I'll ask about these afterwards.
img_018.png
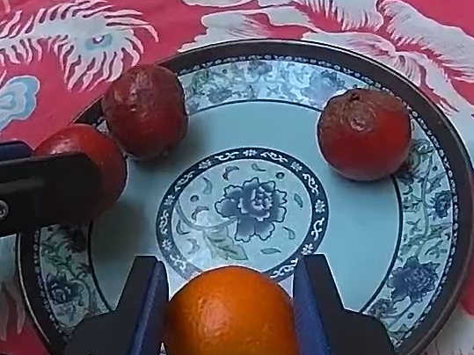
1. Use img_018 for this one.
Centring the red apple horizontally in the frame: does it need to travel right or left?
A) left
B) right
A) left
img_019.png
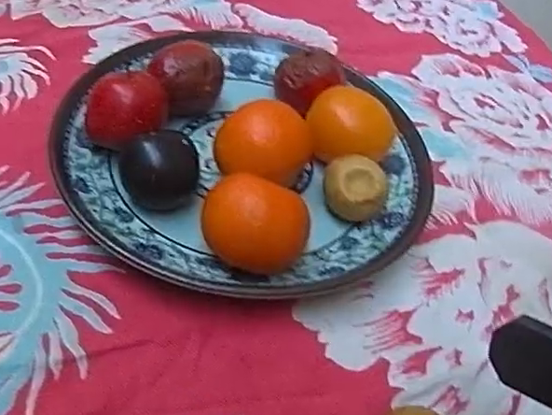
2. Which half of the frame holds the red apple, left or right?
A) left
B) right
A) left
